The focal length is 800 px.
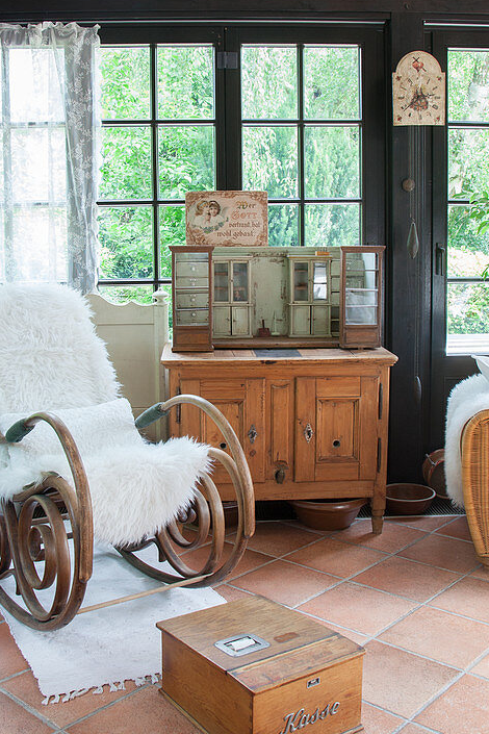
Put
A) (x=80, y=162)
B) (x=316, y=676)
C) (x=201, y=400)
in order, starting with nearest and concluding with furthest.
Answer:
(x=316, y=676), (x=201, y=400), (x=80, y=162)

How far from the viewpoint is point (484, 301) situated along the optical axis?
4.14 m

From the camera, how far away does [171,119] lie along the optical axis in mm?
3802

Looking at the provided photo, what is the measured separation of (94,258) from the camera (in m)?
3.72

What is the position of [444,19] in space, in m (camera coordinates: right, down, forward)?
(0.98, -1.71, 3.83)

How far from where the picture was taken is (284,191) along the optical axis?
3.90m

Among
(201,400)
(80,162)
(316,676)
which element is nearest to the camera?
(316,676)

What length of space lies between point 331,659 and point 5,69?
2896mm

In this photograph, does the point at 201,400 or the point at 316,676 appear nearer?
the point at 316,676

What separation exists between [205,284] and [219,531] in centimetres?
122

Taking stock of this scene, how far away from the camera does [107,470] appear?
8.14ft

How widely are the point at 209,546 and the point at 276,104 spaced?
210 centimetres

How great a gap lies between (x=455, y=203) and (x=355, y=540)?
175cm

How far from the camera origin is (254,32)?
3.79 m

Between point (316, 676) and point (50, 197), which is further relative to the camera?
point (50, 197)

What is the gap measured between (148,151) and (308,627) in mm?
2446

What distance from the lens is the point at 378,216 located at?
3.96 metres

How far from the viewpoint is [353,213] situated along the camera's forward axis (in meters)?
3.95

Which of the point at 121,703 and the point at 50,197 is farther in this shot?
the point at 50,197

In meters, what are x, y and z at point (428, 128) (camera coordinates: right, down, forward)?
(0.91, -1.18, 3.91)

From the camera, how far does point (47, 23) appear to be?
3565 millimetres

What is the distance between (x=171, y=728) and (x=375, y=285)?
2086 millimetres

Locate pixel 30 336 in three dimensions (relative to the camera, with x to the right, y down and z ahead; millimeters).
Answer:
(-810, -115, 3019)
